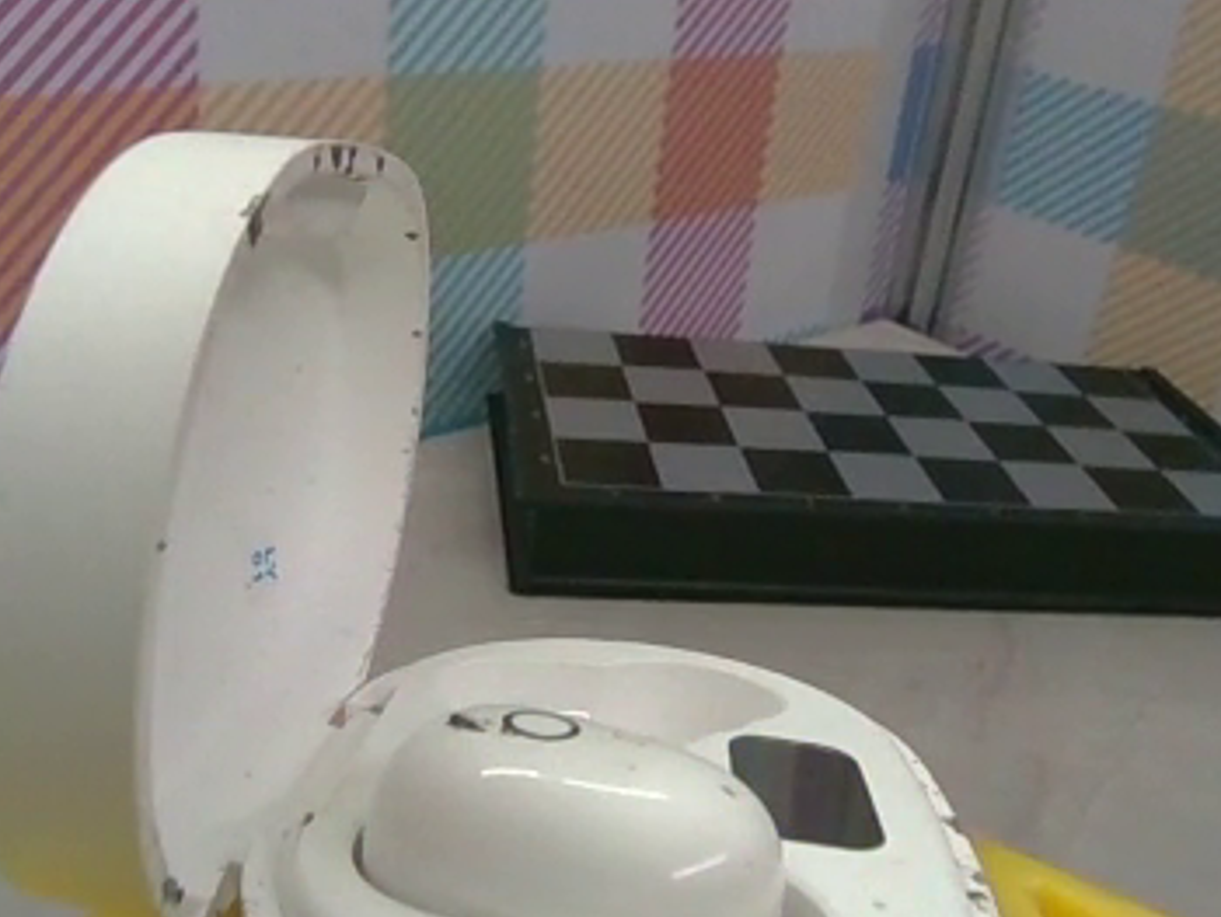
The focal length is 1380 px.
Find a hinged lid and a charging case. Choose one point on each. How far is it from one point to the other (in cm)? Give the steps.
Hinged lid: at (134, 545), depth ~ 5.6 cm
Charging case: at (183, 726), depth ~ 7.9 cm
Gap across the image ~ 1.4 cm
Depth gap = 7.9 - 5.6 = 2.3 cm
Straight-line distance = sqrt(gap across the image**2 + depth gap**2) = sqrt(1.4**2 + 2.3**2) = 2.7 cm
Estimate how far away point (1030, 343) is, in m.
0.90
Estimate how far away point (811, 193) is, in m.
0.83
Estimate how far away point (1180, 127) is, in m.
0.80
